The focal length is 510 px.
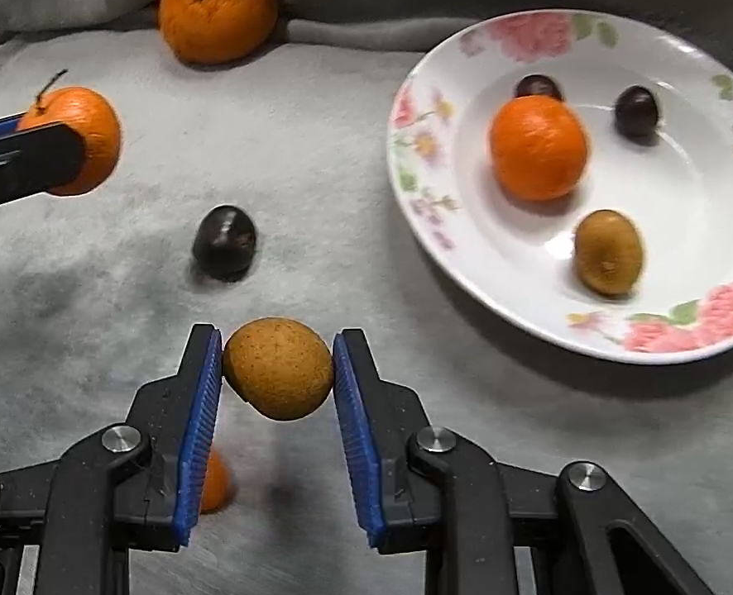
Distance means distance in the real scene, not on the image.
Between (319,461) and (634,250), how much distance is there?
0.402 feet

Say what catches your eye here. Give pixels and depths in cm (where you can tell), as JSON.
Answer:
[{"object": "floral plate", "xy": [682, 329], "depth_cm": 14.0}, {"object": "large orange", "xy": [218, 7], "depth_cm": 23.6}, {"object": "small tan round fruit", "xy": [278, 368], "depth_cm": 11.3}, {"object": "small tangerine", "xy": [214, 482]}, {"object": "dark fruit", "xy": [224, 242], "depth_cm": 18.6}, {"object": "brown fruit", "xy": [609, 252], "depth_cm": 15.6}]

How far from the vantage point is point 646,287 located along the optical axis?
16.5cm

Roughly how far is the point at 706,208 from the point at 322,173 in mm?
170

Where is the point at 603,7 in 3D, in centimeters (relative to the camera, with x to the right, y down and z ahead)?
(12.8, -13.7, 20.8)

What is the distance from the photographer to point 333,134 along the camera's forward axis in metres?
0.229

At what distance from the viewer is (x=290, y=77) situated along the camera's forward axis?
0.255m

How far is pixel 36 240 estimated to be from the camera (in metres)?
0.219

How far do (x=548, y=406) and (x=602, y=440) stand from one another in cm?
2.3

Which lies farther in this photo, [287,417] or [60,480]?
[287,417]

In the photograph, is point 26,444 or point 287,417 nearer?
point 287,417

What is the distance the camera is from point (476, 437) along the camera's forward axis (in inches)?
6.19

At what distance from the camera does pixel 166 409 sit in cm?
8.9

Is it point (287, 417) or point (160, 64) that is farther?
point (160, 64)

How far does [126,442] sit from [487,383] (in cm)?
12.0

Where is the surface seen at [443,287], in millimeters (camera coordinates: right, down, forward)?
(28, -3, 186)

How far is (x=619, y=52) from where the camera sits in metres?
0.207

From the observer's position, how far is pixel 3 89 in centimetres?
29.9
